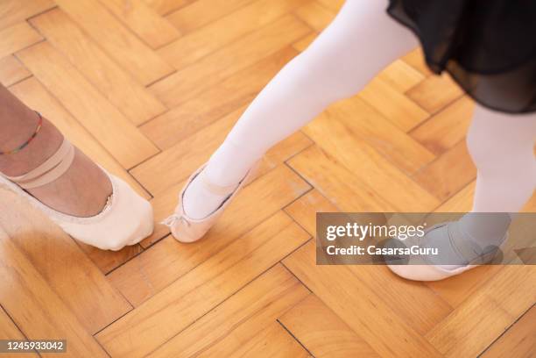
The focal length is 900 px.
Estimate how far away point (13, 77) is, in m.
1.379
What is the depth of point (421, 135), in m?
1.360
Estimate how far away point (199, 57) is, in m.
1.433
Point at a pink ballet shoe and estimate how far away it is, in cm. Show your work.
Location: (437, 269)
Edge pixels: (393, 272), (505, 239)
Span in pixels = sqrt((505 - 393)^2 + (272 - 239)^2) = 117 px
Physical span ≈ 15.6 cm
Depth = focal length * physical span / span in pixels = 900 * 15.6 / 117 = 120.0 cm
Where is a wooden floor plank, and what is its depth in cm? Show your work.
Location: (221, 236)
Edge pixels: (121, 290), (298, 178)
Span in pixels = sqrt((298 - 121)^2 + (290 - 178)^2) = 209 px
Physical span ≈ 28.6 cm
Depth = focal length * physical span / span in pixels = 900 * 28.6 / 209 = 123.2 cm
